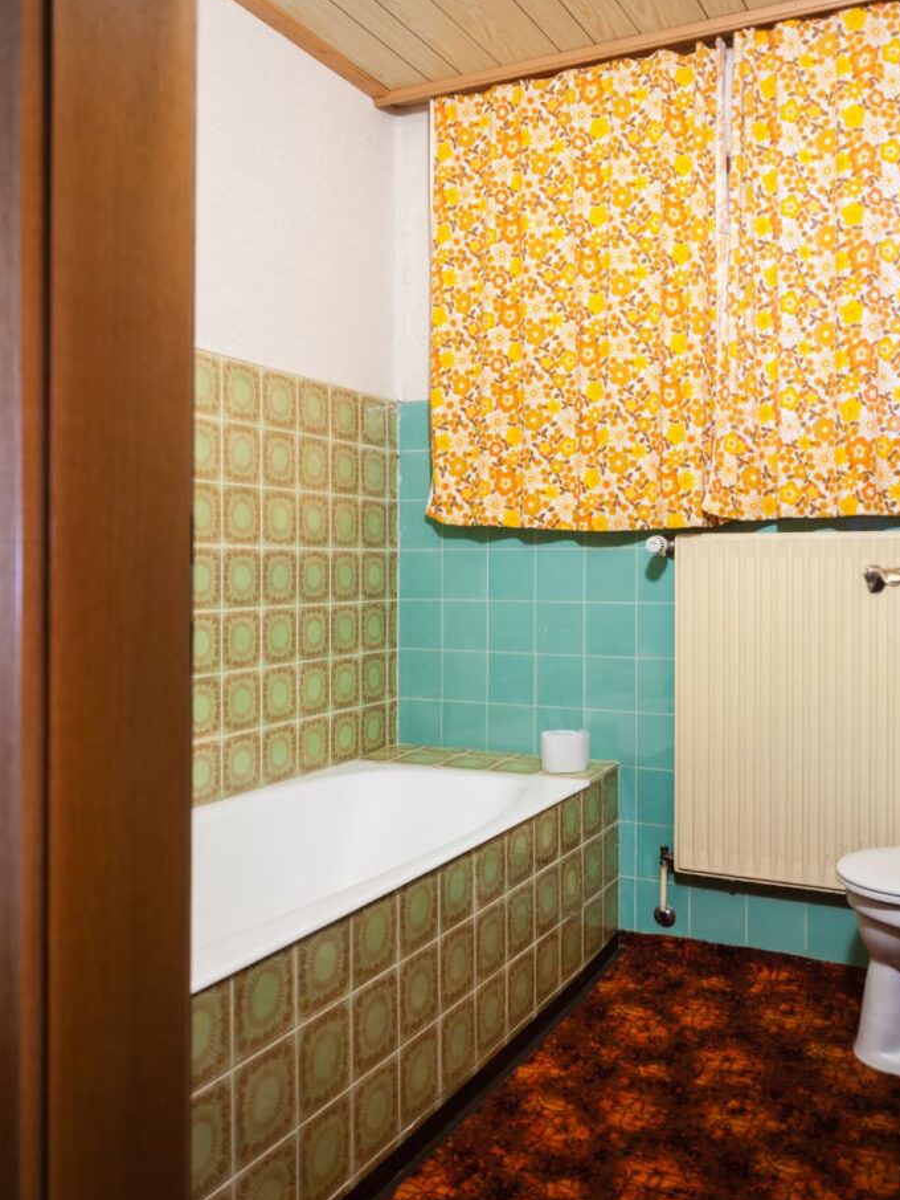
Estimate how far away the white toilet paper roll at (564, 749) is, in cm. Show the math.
Edges: (540, 752), (589, 752)
Actual size ≈ 13.4 cm
Size in the image = 589 − 540 = 49 px
Focal length ≈ 1060 px
Depth = focal length × actual size / size in the image = 1060 × 13.4 / 49 = 289.9 cm
